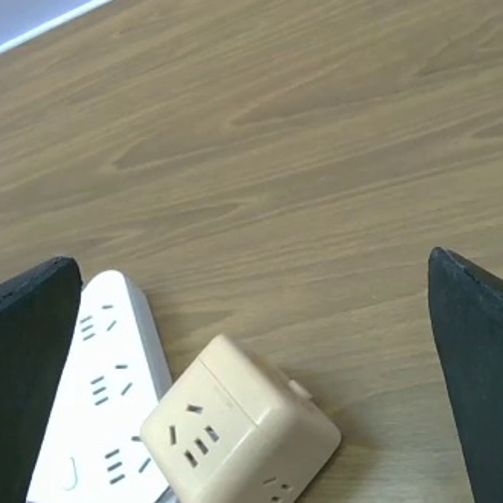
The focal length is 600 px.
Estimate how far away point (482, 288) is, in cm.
11.5
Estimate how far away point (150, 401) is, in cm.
29.6
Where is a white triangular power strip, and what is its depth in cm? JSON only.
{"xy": [95, 476], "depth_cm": 28.7}
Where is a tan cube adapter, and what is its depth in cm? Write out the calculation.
Position in the image: (237, 436)
Endpoints: (171, 390), (298, 494)
Size in pixels = √((298 - 171)² + (494 - 390)²) = 164 px
Actual size ≈ 6.9 cm
Distance = focal length · actual size / size in pixels = 600 · 6.9 / 164 = 25.2 cm
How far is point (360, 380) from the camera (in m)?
0.281
